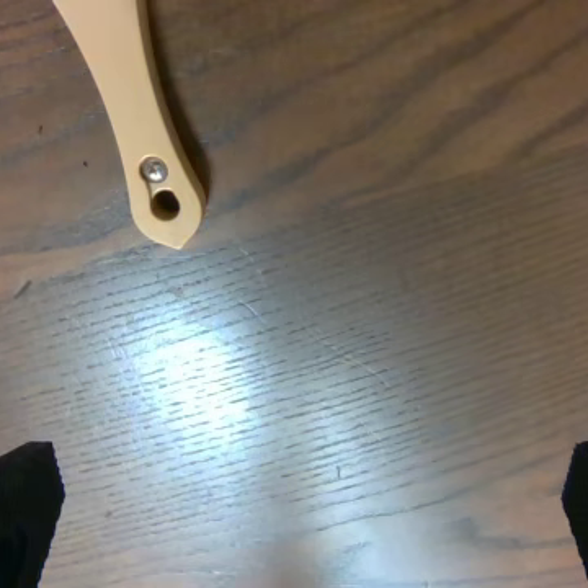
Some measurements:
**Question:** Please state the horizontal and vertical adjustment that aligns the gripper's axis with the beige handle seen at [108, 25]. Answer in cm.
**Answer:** Move 6.2 cm left and 7.8 cm up.

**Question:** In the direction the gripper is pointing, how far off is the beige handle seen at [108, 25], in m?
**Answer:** 0.109 m along the approach axis.

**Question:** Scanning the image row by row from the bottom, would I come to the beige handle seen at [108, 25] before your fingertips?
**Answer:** No.

